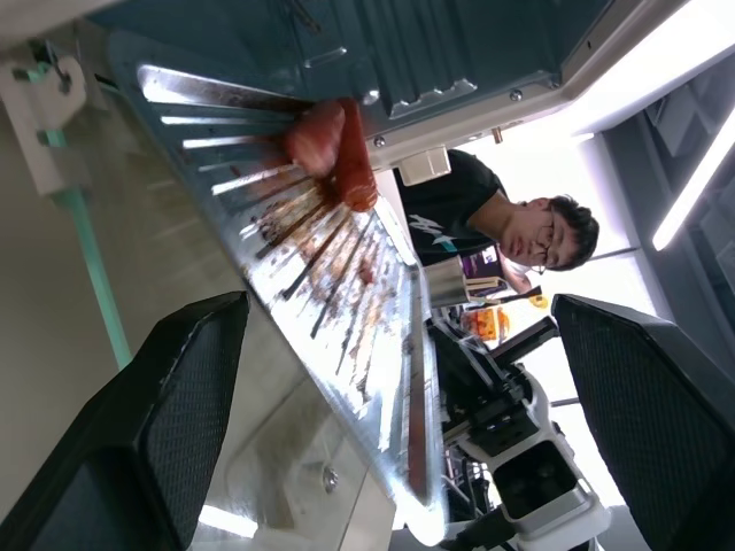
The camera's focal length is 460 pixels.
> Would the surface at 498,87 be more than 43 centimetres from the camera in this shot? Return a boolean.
false
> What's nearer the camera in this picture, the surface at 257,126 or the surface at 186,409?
the surface at 186,409
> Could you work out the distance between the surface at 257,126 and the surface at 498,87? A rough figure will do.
18 centimetres
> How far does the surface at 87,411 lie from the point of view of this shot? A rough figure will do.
6 centimetres
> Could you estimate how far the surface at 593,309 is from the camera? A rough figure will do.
9 centimetres
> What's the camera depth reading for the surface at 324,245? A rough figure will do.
24 centimetres
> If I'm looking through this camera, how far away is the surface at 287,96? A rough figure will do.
24 centimetres
